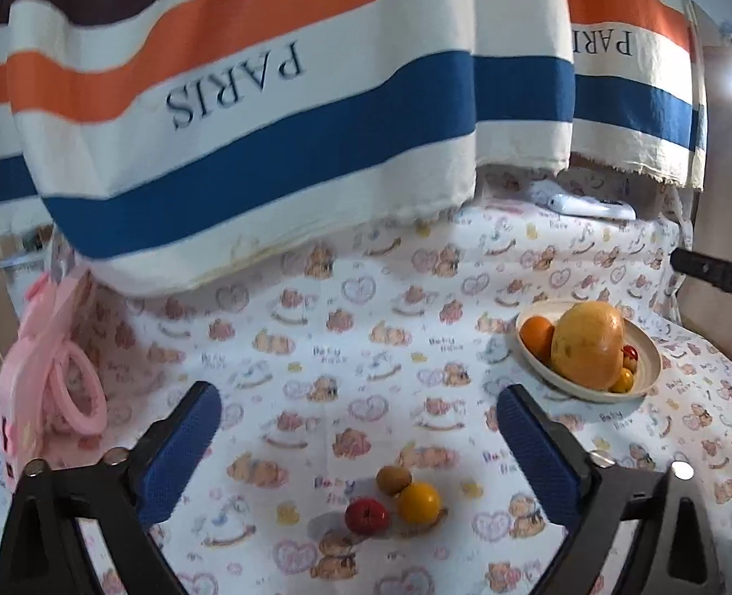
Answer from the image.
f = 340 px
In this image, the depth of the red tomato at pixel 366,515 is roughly 177 millimeters.
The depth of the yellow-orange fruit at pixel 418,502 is 181 millimeters.
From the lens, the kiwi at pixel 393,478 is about 204 millimeters away.
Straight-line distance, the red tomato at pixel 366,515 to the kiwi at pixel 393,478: 34 millimeters.
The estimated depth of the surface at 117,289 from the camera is 243 millimeters.
